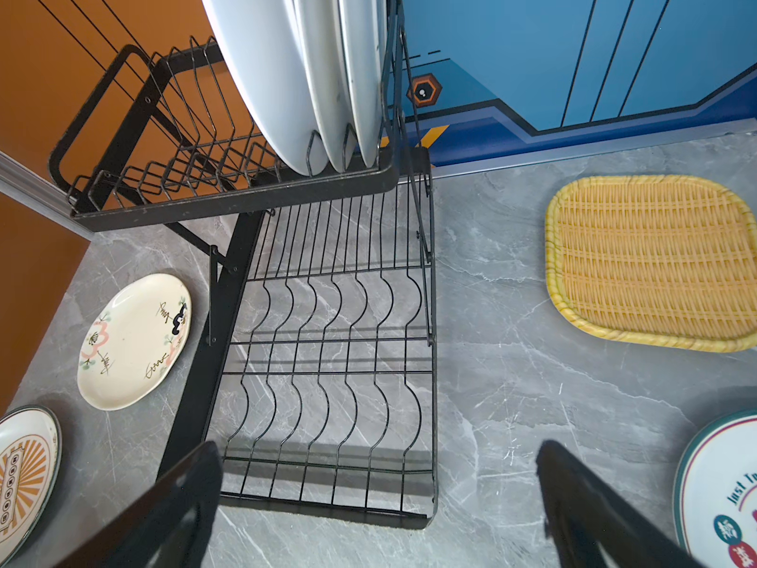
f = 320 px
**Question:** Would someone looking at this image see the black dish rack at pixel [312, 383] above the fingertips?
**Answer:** yes

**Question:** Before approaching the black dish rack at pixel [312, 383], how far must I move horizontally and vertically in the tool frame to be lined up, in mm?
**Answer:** left 90 mm / down 208 mm

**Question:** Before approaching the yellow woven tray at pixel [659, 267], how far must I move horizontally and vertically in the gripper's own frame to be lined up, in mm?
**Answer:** right 314 mm / down 63 mm

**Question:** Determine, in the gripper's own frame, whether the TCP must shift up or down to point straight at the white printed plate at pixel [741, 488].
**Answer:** down

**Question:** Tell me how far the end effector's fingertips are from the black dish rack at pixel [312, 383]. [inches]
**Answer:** 13.2 in

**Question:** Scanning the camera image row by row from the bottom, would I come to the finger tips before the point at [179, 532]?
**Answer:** no

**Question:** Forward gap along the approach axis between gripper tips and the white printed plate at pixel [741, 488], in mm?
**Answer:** 108 mm

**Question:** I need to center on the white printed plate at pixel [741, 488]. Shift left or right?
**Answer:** right

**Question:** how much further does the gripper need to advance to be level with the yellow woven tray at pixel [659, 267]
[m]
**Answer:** 0.267 m

